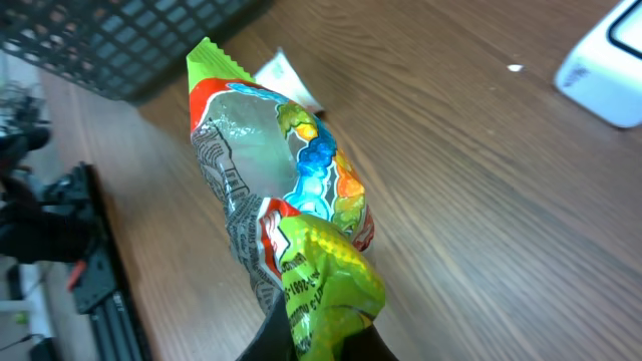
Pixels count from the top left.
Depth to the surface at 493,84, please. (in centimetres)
39.0
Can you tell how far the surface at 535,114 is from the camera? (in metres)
0.363
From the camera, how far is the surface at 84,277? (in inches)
17.8
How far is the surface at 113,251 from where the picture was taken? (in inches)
18.6
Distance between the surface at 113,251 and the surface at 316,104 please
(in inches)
14.3
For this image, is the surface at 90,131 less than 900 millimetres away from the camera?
yes
